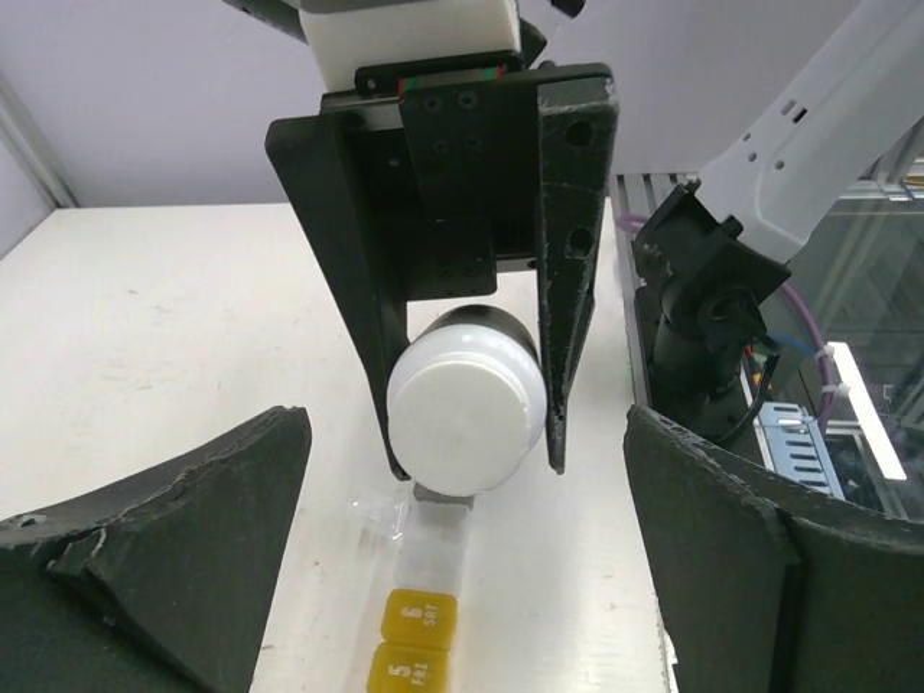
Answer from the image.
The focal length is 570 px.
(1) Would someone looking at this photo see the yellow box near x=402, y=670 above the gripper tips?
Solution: no
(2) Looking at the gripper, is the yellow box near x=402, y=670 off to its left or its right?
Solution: left
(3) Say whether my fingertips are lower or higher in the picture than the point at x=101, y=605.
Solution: higher
